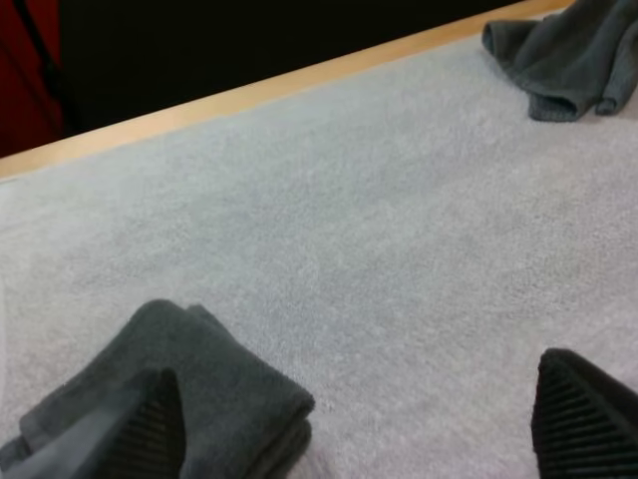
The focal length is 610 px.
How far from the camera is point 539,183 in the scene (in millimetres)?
535

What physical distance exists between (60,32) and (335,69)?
689 millimetres

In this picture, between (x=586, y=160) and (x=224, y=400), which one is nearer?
(x=224, y=400)

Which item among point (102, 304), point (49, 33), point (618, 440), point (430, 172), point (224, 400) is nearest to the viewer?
point (618, 440)

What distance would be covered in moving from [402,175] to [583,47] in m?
0.243

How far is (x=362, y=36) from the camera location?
3.864 ft

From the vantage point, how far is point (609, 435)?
0.079 m

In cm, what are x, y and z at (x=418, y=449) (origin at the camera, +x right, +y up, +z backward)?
(5.2, -12.2, -37.3)

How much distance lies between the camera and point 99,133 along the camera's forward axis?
0.730m

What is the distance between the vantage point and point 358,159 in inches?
23.63

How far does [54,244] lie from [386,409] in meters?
0.363

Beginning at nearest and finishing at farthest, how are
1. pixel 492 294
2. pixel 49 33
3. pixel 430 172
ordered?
pixel 492 294
pixel 430 172
pixel 49 33

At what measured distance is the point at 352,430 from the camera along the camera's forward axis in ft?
1.277

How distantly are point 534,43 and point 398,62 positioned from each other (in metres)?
0.158

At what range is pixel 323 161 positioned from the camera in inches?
23.93

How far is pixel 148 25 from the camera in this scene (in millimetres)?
1166

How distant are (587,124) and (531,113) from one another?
2.12 inches

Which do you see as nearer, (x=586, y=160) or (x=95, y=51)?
(x=586, y=160)

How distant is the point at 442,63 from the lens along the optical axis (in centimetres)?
70.9

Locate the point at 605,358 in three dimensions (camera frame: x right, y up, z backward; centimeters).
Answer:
(17.8, -7.1, -39.9)

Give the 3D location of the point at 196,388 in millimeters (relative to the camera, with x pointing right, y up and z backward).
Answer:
(-83, -85, -373)

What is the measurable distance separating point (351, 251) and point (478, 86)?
277 mm
